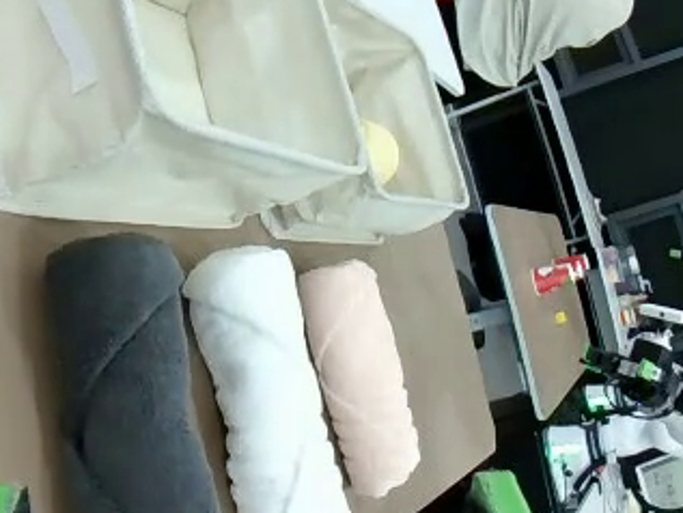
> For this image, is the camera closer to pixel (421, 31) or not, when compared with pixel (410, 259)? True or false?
False
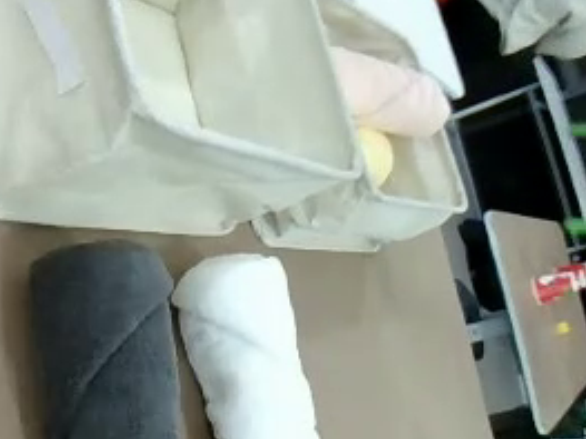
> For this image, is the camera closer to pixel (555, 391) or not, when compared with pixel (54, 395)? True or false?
False
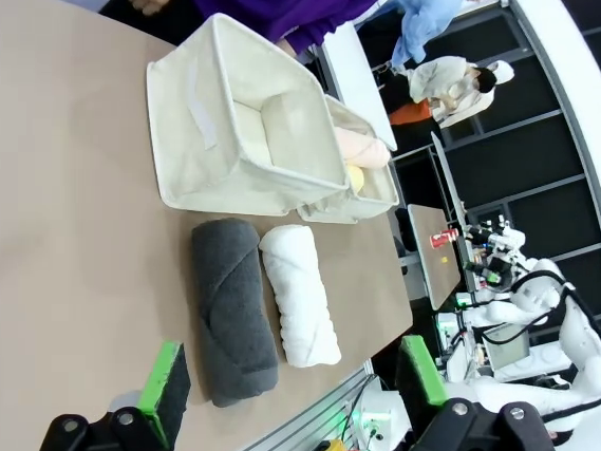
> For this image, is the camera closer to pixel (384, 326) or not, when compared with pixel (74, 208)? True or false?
False
